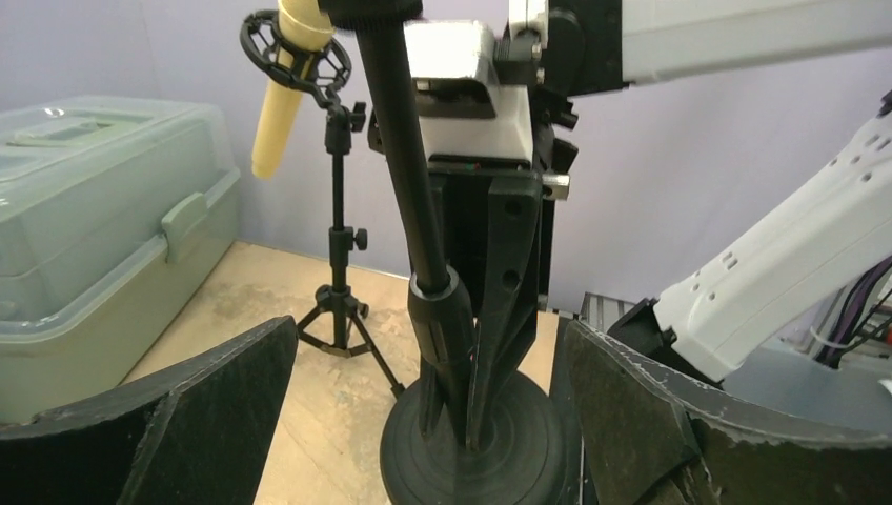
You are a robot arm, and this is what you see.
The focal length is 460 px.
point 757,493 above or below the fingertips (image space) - Below
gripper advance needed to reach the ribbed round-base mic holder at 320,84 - 12 in
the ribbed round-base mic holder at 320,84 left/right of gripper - Left
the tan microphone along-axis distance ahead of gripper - 12 in
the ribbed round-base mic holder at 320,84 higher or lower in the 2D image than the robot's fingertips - Higher
